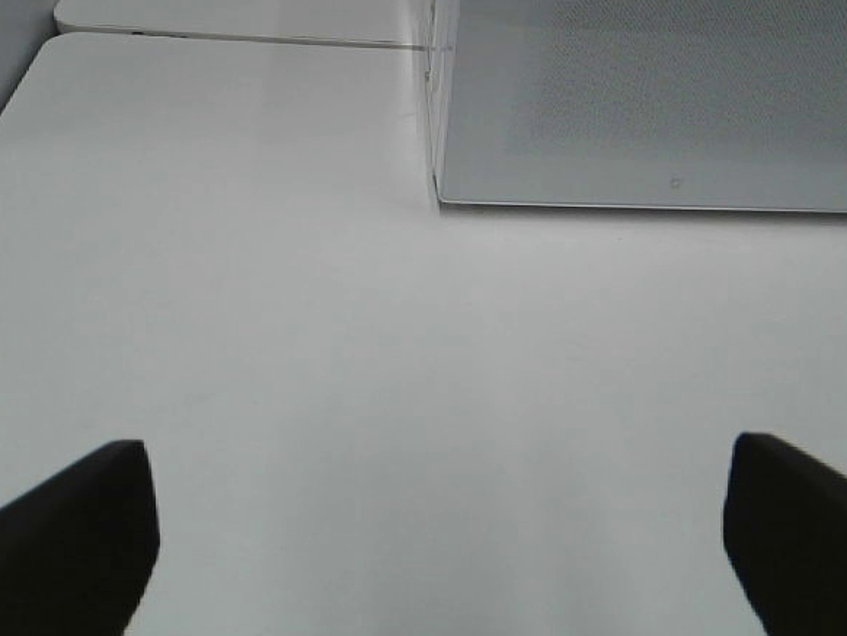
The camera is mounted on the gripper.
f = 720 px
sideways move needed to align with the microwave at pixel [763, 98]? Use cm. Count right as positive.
+21.4

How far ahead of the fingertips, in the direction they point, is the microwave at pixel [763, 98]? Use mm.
387

